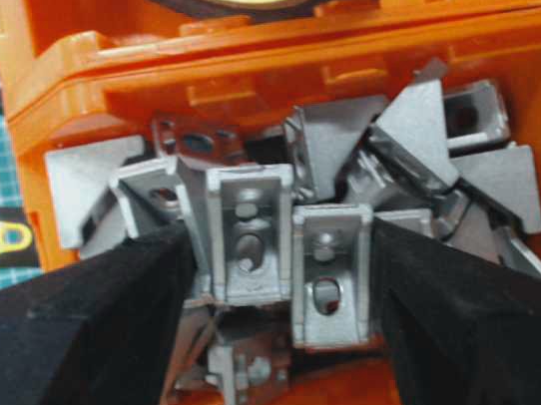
Q: Checking: how far is the spot at [240, 321] from my camera right now?
A: 18.2 cm
Q: I need to know if the spot at [280, 107] is closer than 9 cm to the camera.
A: no
Q: Taking depth into account, what's the distance between the spot at [83, 190] and the spot at [497, 110]?
A: 12.6 cm
